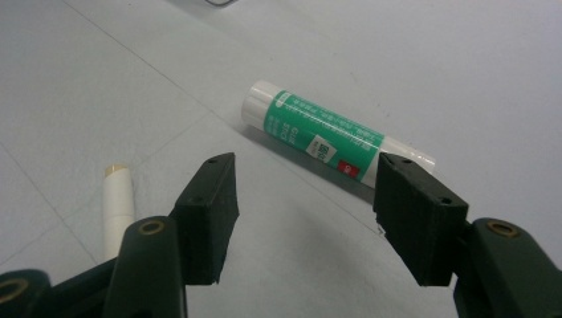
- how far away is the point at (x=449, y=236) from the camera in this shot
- It's about 6.8cm away.
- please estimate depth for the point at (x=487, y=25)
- About 23.5cm.
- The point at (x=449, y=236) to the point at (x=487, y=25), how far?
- Approximately 24.9cm.
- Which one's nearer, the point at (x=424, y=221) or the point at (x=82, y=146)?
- the point at (x=424, y=221)
